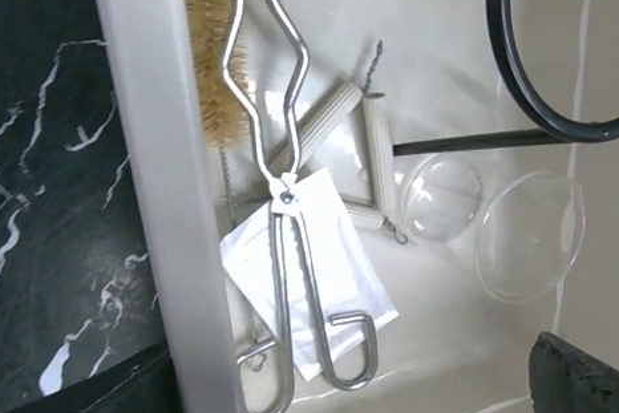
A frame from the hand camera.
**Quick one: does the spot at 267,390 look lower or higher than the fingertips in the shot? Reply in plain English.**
The spot at 267,390 is lower in the shot.

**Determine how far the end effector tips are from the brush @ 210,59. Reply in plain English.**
Looks like 13.2 cm.

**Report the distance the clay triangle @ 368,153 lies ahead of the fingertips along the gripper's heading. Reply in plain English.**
12.3 cm or so.

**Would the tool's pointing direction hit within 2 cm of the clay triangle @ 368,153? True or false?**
false

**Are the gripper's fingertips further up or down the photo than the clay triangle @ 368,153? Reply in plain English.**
In the photo, the gripper's fingertips appear further down.

